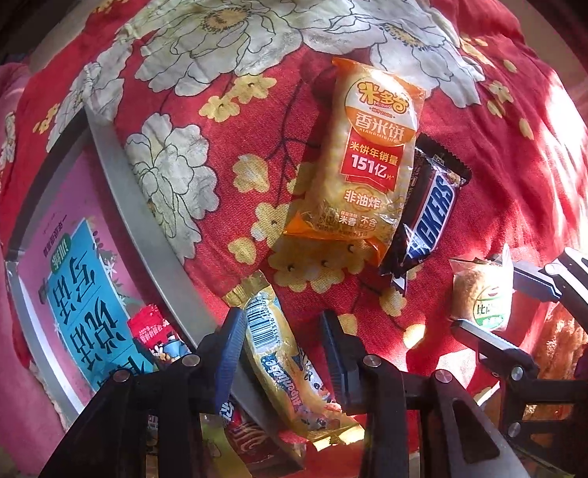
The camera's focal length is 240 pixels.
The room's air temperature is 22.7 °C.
Along the viewing direction, how far away is the yellow candy packet at column 278, row 360? Round it. Don't use digits. eleven centimetres
Could you estimate how far the grey box at column 153, row 234 is from the camera? Round it. Don't use digits. twelve centimetres
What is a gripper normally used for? Grasping and moving objects
Q: distance between the yellow candy packet at column 278, row 360 and the grey box at column 153, row 234? Round it. Don't use digits. ten centimetres
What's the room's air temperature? 22.7 °C
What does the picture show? Black gripper fingers over packaged snacks on a red floral cloth, with a grey-rimmed box of more packets on the left.
Which one's further back, point column 379, row 144 or point column 273, row 164? point column 273, row 164
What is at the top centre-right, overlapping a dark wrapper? An orange packet of rice crackers
